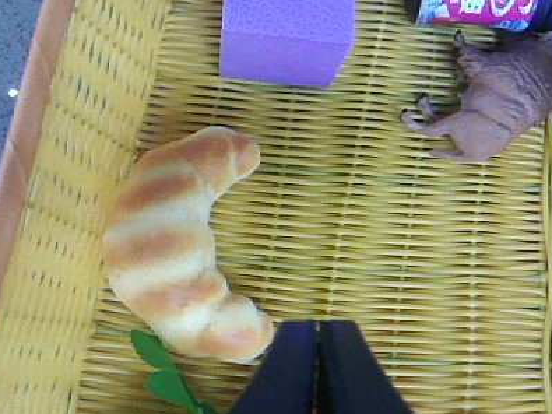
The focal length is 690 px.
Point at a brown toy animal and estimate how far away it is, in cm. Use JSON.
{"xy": [512, 83], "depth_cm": 34.8}
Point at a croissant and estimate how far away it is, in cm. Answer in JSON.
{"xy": [164, 274], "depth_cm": 29.6}
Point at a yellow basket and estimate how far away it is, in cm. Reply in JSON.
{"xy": [521, 290], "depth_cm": 34.7}
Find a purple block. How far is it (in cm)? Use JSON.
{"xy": [288, 10], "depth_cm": 31.4}
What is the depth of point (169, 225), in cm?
30.0
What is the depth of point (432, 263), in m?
0.347
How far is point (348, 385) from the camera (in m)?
0.089
